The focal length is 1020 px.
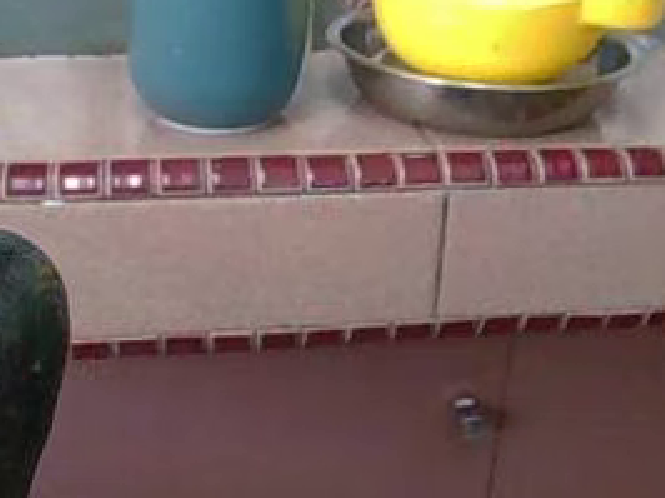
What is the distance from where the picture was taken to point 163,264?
1.306 ft

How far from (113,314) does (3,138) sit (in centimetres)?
8.7

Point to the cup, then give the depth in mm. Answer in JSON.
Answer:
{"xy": [221, 3], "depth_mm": 386}

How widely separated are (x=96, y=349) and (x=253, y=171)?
9.9 centimetres

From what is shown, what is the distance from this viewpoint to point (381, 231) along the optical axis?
40.8cm

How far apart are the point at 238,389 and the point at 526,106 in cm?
20.3

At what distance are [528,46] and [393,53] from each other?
6.2 cm

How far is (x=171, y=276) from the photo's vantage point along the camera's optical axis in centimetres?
40.1

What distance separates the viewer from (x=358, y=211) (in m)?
0.402

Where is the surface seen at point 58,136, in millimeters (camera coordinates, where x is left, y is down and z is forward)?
(115, -48, 415)

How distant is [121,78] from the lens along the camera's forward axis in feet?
1.591

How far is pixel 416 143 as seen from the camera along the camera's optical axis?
0.426 metres

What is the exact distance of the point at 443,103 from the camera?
417 mm

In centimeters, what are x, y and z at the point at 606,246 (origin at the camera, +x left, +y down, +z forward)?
(-11.7, -0.2, 43.0)

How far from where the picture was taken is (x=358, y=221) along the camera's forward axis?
404 millimetres
